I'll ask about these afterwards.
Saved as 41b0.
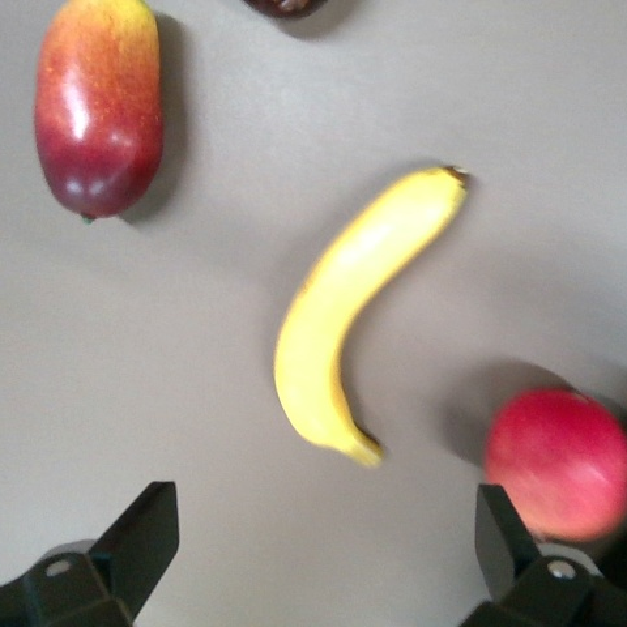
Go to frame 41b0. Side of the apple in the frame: right.
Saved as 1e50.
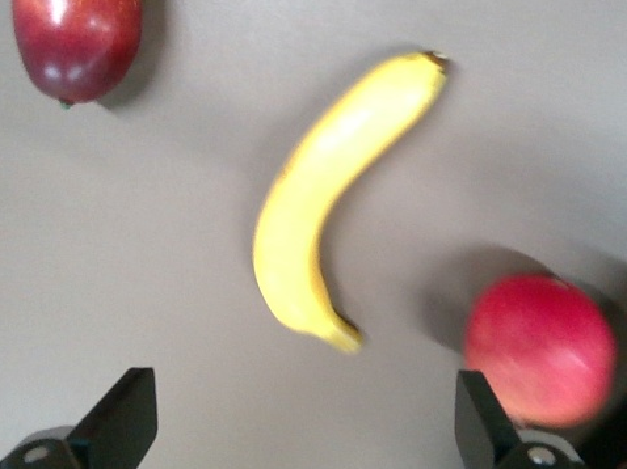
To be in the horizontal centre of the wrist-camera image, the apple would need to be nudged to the left.
